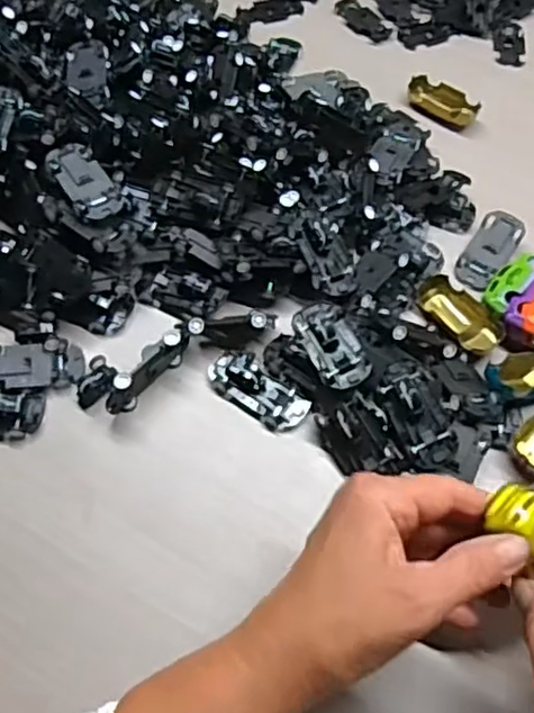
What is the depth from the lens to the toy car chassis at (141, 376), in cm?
43.6
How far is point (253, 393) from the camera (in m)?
0.43
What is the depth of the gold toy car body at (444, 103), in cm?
62.4
